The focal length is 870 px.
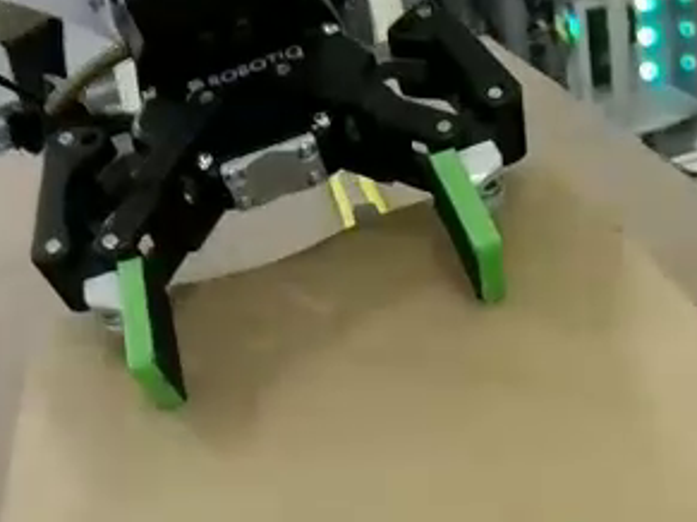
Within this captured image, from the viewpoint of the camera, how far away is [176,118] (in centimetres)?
26.9

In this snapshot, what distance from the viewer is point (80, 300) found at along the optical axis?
248 millimetres

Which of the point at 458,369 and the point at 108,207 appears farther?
the point at 108,207

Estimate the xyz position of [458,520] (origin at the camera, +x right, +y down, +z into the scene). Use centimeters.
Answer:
(2.4, 5.4, 17.5)

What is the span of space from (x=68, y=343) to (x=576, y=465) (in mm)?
164

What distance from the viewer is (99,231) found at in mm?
263

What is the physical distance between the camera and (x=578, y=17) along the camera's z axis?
7.408 feet

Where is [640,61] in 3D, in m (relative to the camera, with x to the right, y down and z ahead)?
(0.833, -0.574, 2.336)

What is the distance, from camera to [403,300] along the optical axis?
24.5 cm

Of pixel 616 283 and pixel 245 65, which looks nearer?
pixel 616 283

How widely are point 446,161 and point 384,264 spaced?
41 millimetres

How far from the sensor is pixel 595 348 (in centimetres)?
21.1

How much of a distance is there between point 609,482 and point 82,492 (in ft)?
0.415

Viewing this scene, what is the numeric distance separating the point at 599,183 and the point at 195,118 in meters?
0.288

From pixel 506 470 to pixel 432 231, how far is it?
10.5 cm

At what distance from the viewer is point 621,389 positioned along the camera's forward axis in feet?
0.648

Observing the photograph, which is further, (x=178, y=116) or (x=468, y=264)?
(x=178, y=116)

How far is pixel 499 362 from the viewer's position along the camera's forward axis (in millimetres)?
214

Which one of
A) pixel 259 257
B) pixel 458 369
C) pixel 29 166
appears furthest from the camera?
pixel 29 166

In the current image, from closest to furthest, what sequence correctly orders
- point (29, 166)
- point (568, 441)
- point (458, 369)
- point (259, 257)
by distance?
point (568, 441) → point (458, 369) → point (259, 257) → point (29, 166)

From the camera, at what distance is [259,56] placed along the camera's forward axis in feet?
0.907

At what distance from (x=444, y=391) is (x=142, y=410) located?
82 mm

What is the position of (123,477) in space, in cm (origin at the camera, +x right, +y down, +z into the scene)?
(-5.6, 5.4, 20.6)
